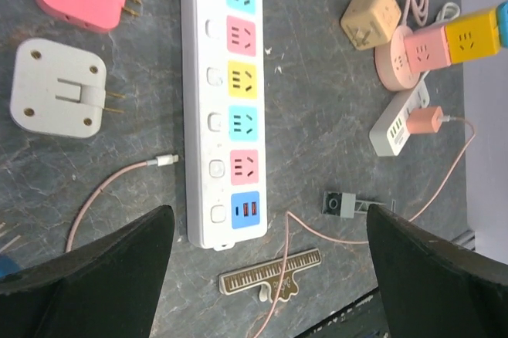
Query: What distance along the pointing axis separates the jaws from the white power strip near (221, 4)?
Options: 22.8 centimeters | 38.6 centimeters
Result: 22.8 centimeters
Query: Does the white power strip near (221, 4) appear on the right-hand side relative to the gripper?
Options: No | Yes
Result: No
